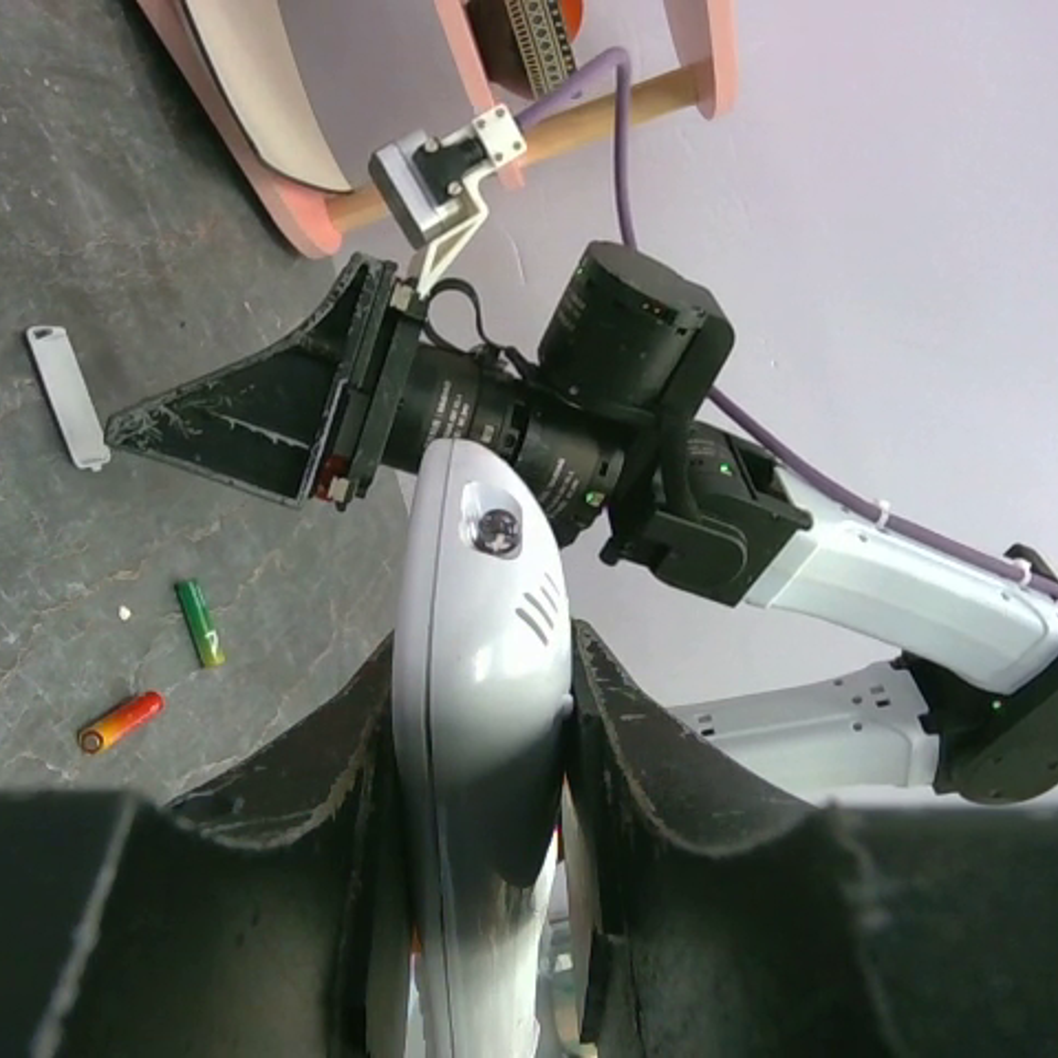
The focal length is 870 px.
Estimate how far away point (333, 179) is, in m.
0.69
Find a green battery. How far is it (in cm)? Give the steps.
Location: (190, 594)
Opposite edges: (185, 580), (215, 666)
Apparent size = sqrt((215 - 185)**2 + (666 - 580)**2) = 91 px
Real size ~ 4.3 cm
Depth = focal length * real size / apparent size = 870 * 4.3 / 91 = 41.1 cm
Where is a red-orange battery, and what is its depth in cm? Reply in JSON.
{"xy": [126, 717], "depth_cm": 33.4}
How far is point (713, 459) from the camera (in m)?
0.39
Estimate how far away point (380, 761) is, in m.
0.09
